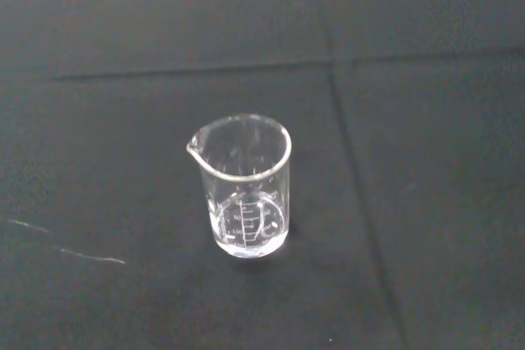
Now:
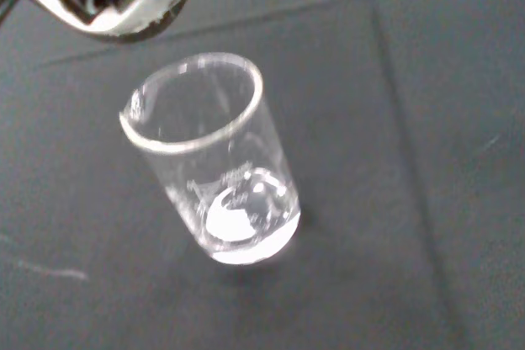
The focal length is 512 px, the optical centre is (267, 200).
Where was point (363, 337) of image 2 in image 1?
[335, 308]
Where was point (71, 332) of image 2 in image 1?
[120, 302]
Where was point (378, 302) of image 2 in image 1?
[343, 287]
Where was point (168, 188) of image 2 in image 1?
[209, 201]
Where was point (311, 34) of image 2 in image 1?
[284, 87]
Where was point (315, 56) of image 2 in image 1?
[288, 105]
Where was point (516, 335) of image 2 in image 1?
[427, 308]
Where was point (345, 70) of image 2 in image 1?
[311, 120]
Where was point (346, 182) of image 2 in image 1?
[317, 204]
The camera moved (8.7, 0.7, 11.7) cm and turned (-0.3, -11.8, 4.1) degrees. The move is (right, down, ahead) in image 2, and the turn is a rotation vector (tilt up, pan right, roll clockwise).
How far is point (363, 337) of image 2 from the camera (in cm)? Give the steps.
Match in image 1: (335, 308)
Lens distortion: small
Without the rotation = (335, 308) rotated by (0.3, 11.8, -4.1) degrees = (455, 301)
Disparity in x = 455 − 363 = 92 px
Pixels from centre = 455 − 267 = 188 px
Depth = (focal length × move right − pixels from centre × move ahead) / disparity = (512 × 8.7 − 188 × 11.7) / 92 = (4454.4 − 2199.6) / 92 = 2254.8 / 92 = 24.5 cm
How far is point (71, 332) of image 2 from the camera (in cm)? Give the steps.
Match in image 1: (120, 302)
Lens distortion: small
Without the rotation = (120, 302) rotated by (0.3, 11.8, -4.1) degrees = (236, 302)
Disparity in x = 236 − 71 = 165 px
Pixels from centre = 236 − 267 = -31 px
Depth = (focal length × move right − pixels from centre × move ahead) / disparity = (512 × 8.7 − (-31) × 11.7) / 165 = (4454.4 − (-362.7)) / 165 = 4817.1 / 165 = 29.2 cm
